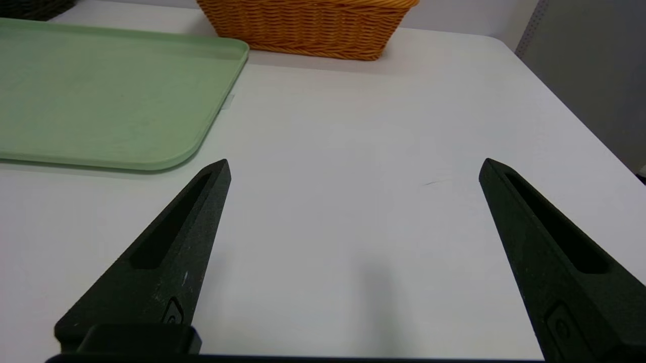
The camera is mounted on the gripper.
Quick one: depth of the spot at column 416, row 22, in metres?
I'd say 0.568 metres.
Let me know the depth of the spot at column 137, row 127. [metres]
The depth is 0.300 metres.
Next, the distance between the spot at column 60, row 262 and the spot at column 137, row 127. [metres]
About 0.142 metres, straight-line.
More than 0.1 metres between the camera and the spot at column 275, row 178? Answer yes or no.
Yes
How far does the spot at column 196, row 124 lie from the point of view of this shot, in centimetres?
About 31.0 centimetres from the camera.
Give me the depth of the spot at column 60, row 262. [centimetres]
About 19.9 centimetres from the camera.
